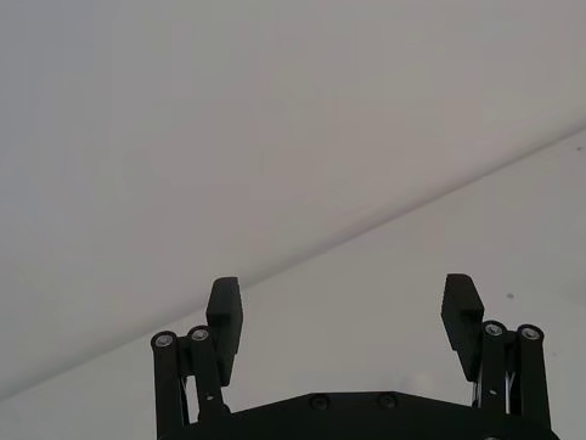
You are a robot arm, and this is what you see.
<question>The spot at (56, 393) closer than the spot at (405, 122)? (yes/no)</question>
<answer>yes</answer>
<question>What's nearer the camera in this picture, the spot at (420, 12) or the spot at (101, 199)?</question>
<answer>The spot at (101, 199) sits closer.</answer>
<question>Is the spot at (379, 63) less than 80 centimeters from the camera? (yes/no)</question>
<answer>yes</answer>
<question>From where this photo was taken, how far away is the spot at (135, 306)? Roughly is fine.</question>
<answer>About 41 centimeters from the camera.</answer>
